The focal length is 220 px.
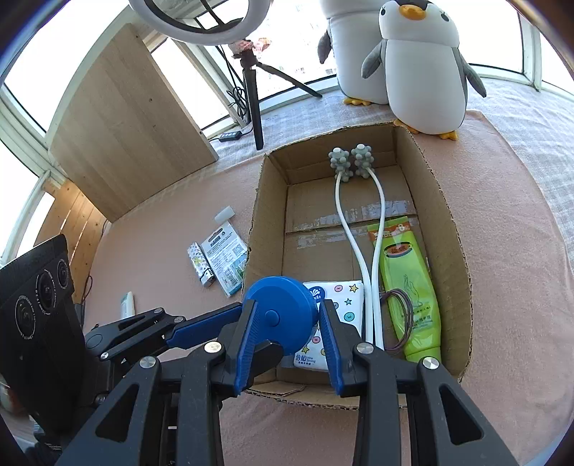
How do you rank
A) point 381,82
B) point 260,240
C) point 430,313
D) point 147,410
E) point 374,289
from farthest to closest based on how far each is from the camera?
point 381,82, point 260,240, point 374,289, point 430,313, point 147,410

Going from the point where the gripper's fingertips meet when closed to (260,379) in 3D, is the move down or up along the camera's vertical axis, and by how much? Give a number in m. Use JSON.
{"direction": "down", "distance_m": 0.076}

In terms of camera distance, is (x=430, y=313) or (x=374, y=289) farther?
(x=374, y=289)

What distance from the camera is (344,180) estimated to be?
0.253 metres

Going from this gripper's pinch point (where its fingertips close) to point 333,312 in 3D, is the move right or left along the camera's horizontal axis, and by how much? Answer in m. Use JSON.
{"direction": "right", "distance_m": 0.022}

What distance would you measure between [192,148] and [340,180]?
339mm

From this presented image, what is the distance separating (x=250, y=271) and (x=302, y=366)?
0.092 meters

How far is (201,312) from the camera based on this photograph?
0.886 ft

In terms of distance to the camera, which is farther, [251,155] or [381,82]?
[251,155]

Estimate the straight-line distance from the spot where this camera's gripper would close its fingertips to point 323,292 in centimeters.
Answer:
5.6

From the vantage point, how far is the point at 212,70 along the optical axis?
33.6cm

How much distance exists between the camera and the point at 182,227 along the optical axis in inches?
14.82

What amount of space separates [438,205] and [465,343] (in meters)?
0.110

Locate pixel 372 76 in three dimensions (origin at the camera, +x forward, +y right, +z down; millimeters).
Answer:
(261, 138, -281)

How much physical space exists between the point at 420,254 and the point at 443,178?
0.387 feet

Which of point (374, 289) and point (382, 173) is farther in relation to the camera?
point (382, 173)

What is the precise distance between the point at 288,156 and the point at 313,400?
10.07 inches

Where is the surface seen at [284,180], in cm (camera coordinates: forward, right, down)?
(28.6, -0.5, -9.2)

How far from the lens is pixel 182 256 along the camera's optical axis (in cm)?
34.0

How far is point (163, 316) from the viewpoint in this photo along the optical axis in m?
0.138

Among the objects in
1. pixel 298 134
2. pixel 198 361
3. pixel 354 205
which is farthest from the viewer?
pixel 298 134

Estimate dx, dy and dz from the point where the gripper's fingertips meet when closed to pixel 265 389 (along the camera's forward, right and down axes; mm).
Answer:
(15, -18, 72)

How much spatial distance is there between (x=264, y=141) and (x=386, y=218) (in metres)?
0.291

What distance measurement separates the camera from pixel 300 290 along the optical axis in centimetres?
12.1

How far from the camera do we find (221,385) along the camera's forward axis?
0.063 meters

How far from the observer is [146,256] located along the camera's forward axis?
0.398m

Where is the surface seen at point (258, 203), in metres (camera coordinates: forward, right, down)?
(0.222, -0.031, -0.046)
